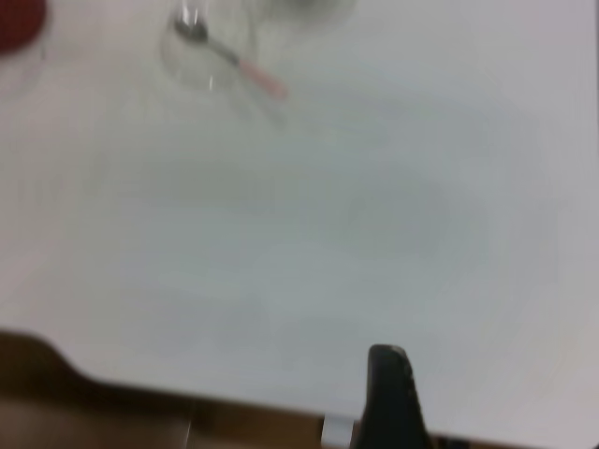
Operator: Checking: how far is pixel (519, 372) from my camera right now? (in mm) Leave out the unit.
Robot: 445
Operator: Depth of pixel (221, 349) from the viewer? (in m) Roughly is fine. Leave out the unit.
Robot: 0.44
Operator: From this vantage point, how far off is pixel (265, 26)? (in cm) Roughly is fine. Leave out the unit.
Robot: 53
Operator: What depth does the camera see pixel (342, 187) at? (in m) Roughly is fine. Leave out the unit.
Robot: 0.49
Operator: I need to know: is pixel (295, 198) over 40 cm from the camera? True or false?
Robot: True
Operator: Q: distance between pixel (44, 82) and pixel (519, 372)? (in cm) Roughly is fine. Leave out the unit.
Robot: 46
